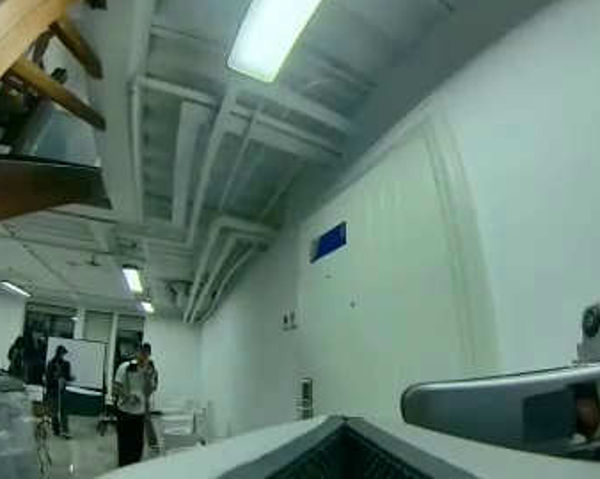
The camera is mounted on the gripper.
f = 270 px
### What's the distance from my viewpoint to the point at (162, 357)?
About 170.6 in from the camera.

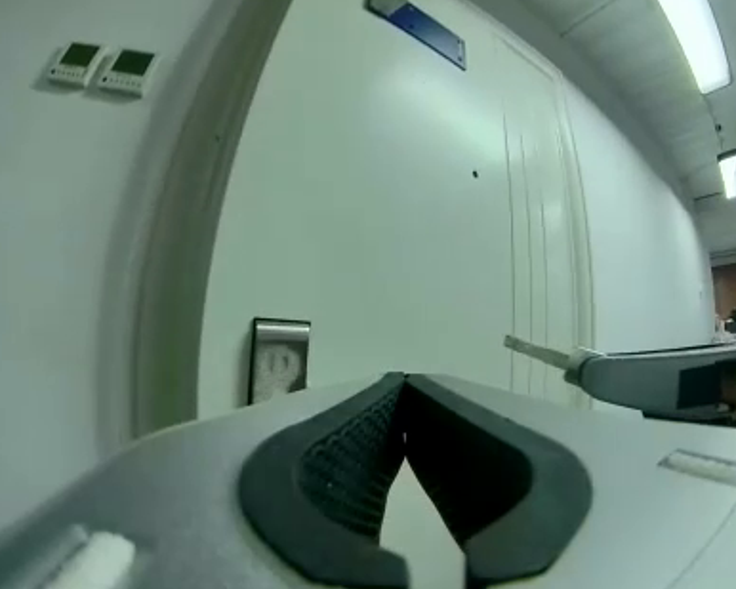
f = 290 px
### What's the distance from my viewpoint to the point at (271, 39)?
About 12.6 in from the camera.

